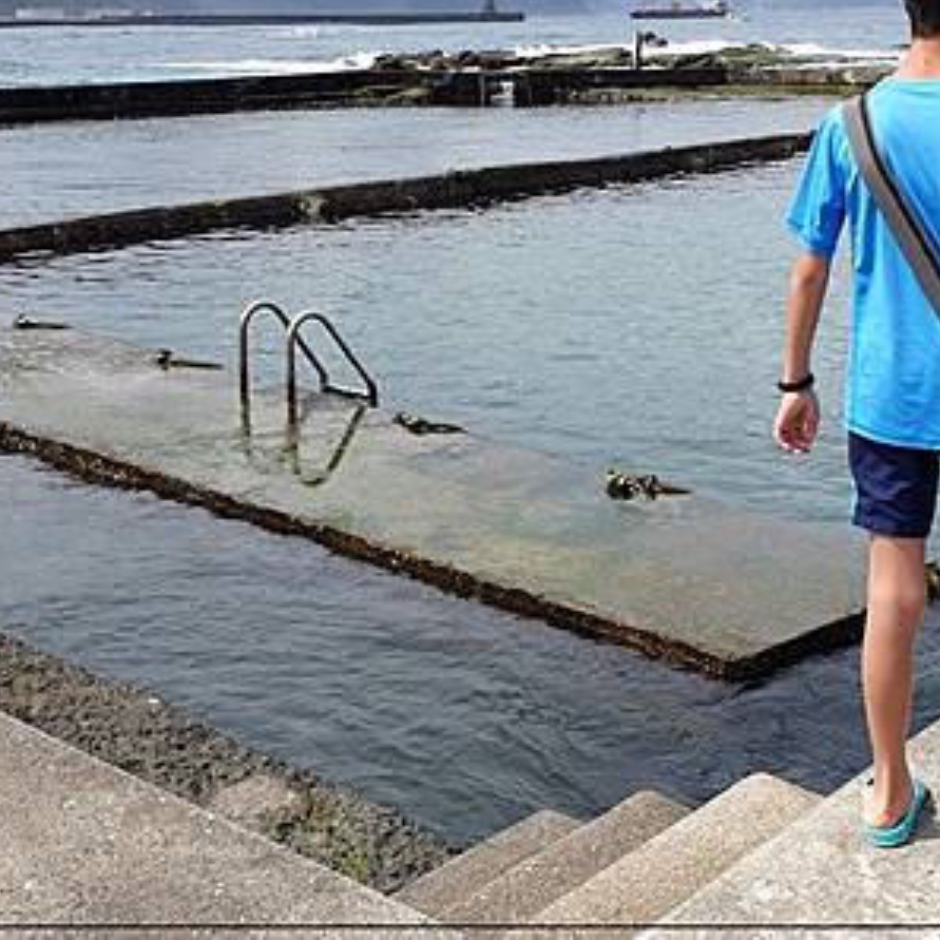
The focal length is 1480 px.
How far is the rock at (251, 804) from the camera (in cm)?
398.4
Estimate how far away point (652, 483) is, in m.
6.898
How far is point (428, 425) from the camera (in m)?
8.016
